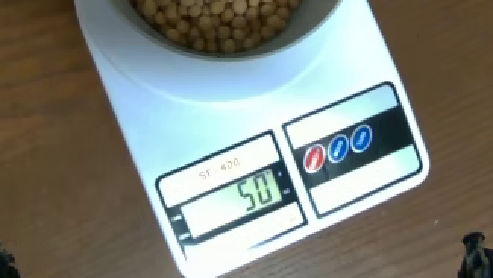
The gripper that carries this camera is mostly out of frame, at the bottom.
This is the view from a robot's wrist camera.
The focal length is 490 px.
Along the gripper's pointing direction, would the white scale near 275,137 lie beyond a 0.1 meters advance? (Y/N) Y
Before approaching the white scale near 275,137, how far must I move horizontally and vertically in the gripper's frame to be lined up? right 1.9 centimeters; down 6.2 centimeters
